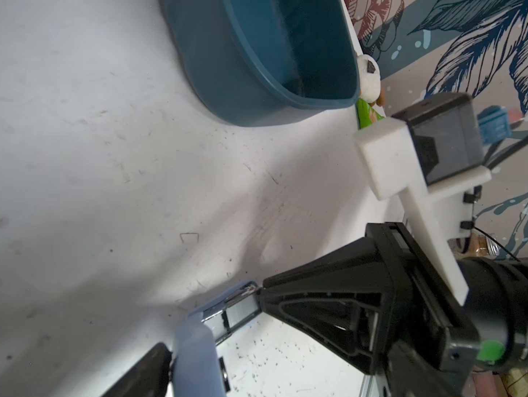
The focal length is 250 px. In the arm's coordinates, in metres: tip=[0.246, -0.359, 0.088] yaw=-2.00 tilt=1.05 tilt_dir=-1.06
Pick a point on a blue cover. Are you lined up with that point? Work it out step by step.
Blue cover: at (195, 370)
Going straight down, the gripper lands at: (186, 336)
Error right in the image ≈ -0.024 m, after correcting for the viewing angle (in raw pixels, the point is right of the landing spot)
Error up in the image ≈ -0.003 m
Image right, in the arm's axes = (cos(yaw), sin(yaw)) = (cos(-2.00), sin(-2.00)) = (-0.416, -0.909)
Image up, in the arm's axes = (-sin(yaw), cos(yaw)) = (0.909, -0.416)
Move = error right × image right + error up × image up = -0.024 × (-0.416, -0.909) + (-0.003) × (0.909, -0.416) = (0.007, 0.023) m
Goal = tip + move = (0.246, -0.359) + (0.007, 0.023) = (0.253, -0.336) m
Length of the move = √(0.007² + 0.023²) = 0.024 m
Lined up (within 0.02 m)? 0.024 ≥ 0.02, so no
